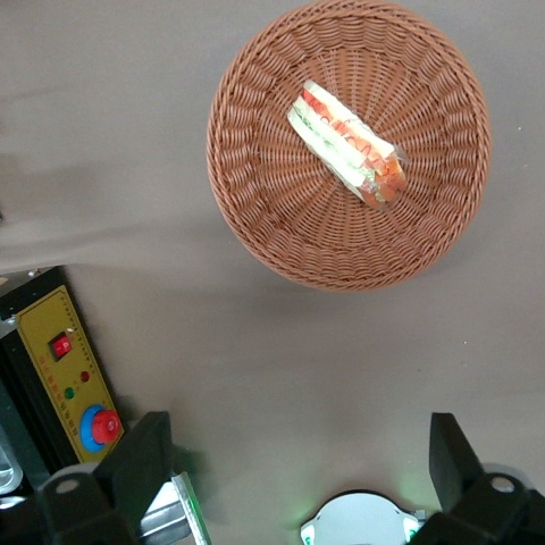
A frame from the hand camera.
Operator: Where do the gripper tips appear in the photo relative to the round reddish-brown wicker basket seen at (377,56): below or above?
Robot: Below
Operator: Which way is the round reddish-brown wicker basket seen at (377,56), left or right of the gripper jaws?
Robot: Right
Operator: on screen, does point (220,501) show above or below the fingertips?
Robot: Below
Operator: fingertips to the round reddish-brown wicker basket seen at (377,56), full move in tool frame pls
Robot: 5.7 cm to the right; 23.3 cm up; 34.0 cm forward
